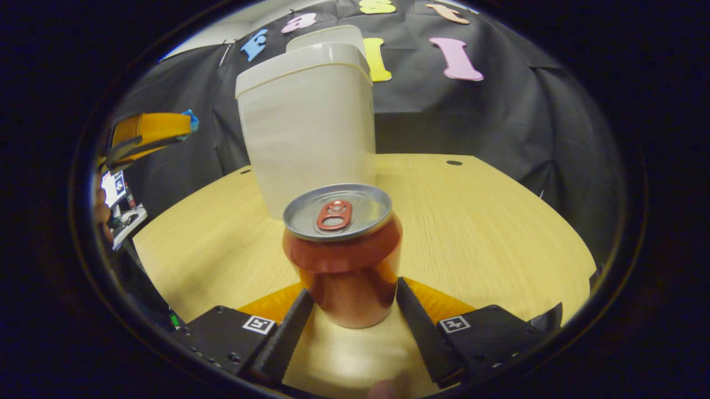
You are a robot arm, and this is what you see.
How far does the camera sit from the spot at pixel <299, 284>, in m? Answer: I'd estimate 0.127 meters.
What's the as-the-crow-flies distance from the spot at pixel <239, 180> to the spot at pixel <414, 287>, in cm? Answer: Straight line: 70.2 centimeters.
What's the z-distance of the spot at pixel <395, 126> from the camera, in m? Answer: About 0.603 meters from the camera.
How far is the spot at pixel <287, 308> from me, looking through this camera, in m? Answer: Somewhere near 0.090 meters.
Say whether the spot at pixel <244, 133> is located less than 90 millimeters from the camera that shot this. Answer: no
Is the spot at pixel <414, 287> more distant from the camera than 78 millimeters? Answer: yes
